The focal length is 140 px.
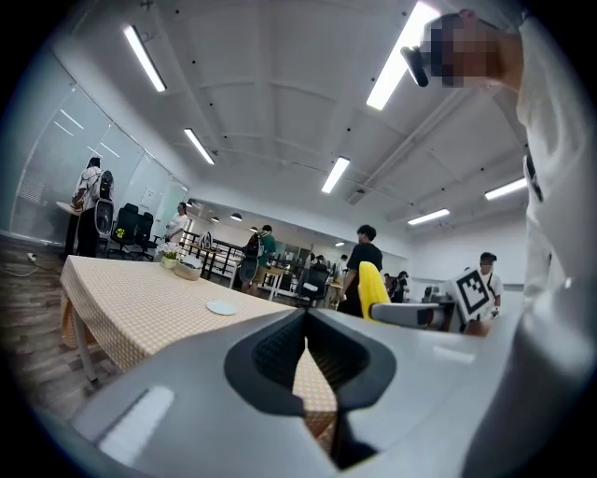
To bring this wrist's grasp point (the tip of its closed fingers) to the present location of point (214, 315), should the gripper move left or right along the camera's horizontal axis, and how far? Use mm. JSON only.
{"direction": "left", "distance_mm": 387}

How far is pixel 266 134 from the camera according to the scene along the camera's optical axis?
287.4 cm

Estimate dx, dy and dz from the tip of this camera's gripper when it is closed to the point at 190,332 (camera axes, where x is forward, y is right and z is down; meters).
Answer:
(0.228, -0.368, 0.259)

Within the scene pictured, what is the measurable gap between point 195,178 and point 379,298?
17.965 ft

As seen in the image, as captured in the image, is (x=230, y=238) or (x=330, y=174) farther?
(x=230, y=238)

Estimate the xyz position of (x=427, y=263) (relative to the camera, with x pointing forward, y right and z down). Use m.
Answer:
(3.591, 4.073, 0.842)

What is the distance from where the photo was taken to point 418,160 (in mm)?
2098

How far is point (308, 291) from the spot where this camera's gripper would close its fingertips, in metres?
3.038

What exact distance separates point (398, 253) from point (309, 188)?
12.440 feet

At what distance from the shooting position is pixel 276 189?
4203 millimetres

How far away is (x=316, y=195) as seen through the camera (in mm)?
4328

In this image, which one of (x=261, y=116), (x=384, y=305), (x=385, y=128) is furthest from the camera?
(x=261, y=116)

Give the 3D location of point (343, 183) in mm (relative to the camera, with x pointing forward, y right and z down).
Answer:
(3847, 1242, -1574)

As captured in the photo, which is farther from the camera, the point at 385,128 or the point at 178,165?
the point at 178,165

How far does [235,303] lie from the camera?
725 millimetres

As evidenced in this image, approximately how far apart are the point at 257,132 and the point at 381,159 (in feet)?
9.596

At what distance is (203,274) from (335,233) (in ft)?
12.611

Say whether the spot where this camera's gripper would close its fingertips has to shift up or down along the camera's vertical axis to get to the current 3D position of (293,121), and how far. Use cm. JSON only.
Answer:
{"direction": "up", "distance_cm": 246.9}

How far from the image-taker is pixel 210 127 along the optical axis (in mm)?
2478

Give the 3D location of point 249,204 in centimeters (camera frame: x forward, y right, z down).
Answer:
(404.5, -154.7, -98.7)

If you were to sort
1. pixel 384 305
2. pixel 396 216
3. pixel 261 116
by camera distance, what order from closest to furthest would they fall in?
pixel 384 305
pixel 261 116
pixel 396 216

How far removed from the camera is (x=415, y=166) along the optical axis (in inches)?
89.55

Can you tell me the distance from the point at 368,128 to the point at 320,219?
2694 millimetres

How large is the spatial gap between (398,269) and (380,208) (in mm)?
2467

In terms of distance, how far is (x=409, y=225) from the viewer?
446.7 centimetres

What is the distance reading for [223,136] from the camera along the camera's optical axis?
3.067 metres

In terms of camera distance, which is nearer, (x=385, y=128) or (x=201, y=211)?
(x=385, y=128)
